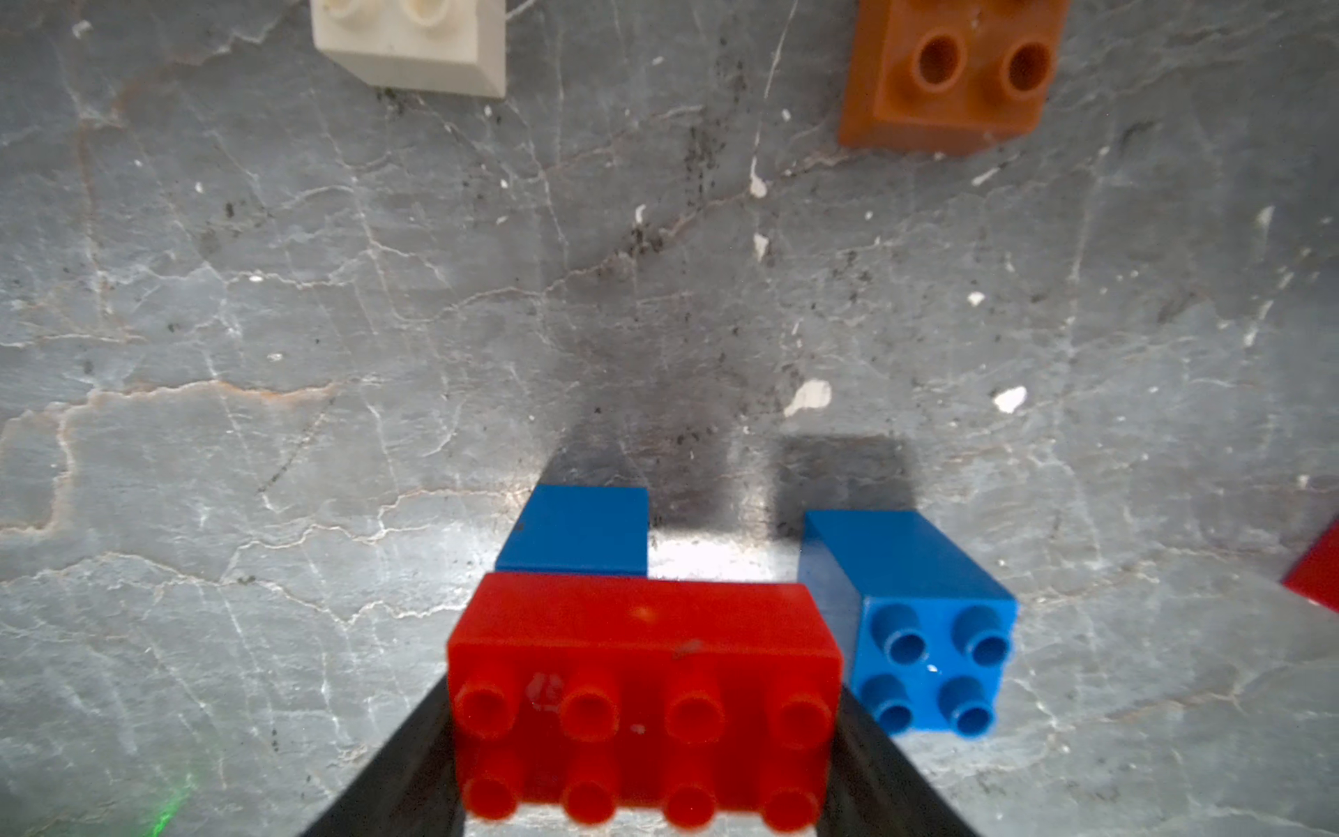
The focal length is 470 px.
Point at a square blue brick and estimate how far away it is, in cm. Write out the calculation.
Pixel: (933, 651)
Edges: (909, 730), (913, 512)
Span in the image = √((913 - 909)² + (730 - 512)²) = 218 px
Physical span ≈ 4.9 cm
Depth = focal length × physical span / span in the image = 470 × 4.9 / 218 = 10.6 cm
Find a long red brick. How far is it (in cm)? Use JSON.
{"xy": [645, 695], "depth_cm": 7.7}
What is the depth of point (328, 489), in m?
0.134
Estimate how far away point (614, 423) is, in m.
0.127
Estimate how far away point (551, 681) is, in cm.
7.7
